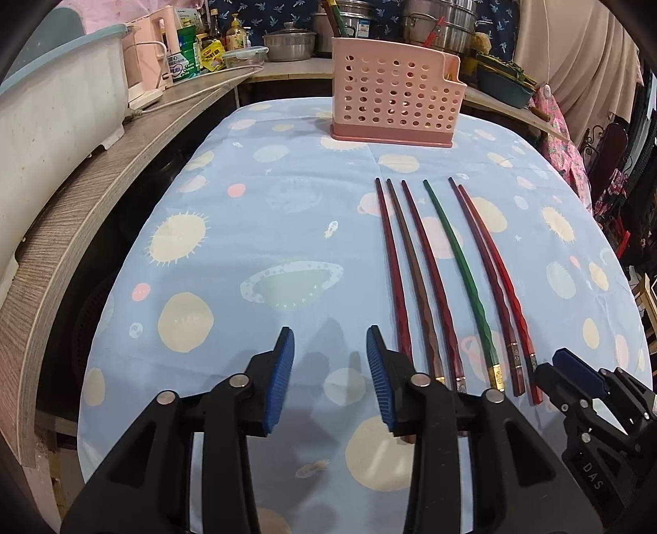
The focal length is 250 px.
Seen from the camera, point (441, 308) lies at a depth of 16.6 cm.
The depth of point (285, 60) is 63.2 cm.
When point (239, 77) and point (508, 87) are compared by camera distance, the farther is point (508, 87).
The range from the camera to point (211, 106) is 35.6 cm.
